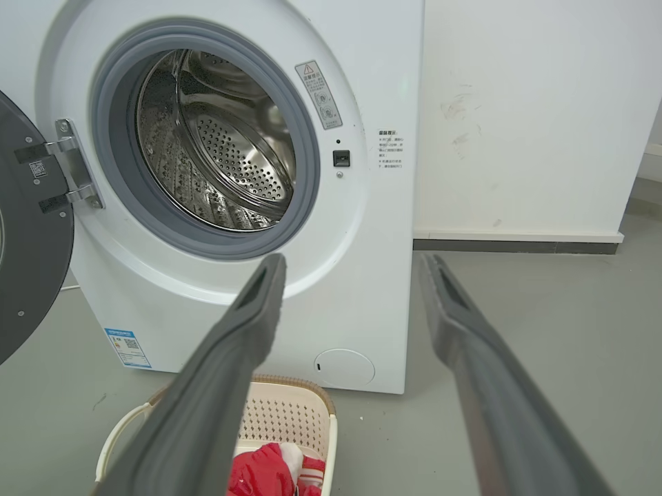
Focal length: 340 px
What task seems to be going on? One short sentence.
The robot seems to be loading laundry into the washing machine.
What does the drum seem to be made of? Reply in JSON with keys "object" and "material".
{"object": "drum", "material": "metal"}
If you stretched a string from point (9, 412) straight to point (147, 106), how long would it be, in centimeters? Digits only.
71.6
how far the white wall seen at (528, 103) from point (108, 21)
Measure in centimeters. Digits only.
92.3
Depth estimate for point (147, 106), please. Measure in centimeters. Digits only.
56.6
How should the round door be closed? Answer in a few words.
Swing it on its hinge, push until latched
